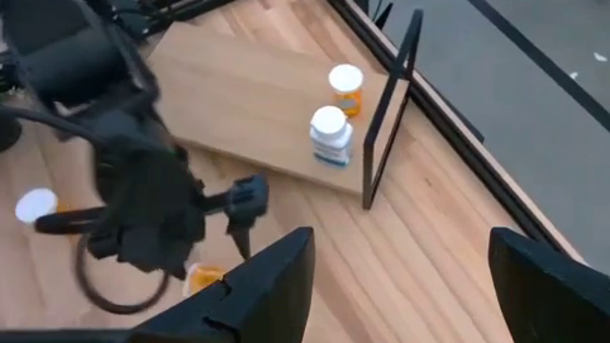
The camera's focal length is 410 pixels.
The span of the white bottle located at <329, 127> from edge to edge is 0.05m.
In this image, the depth of the white bottle located at <329, 127> is roughly 0.48m.
